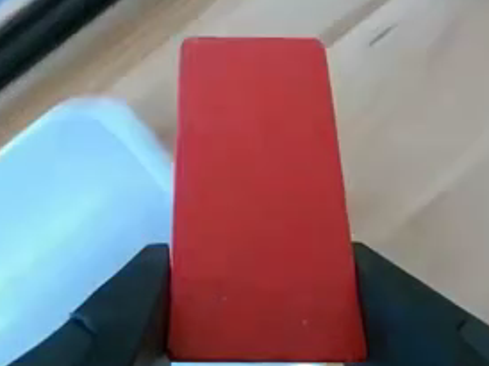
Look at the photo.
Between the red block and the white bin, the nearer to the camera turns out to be the red block.
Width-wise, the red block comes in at 0.03 m.
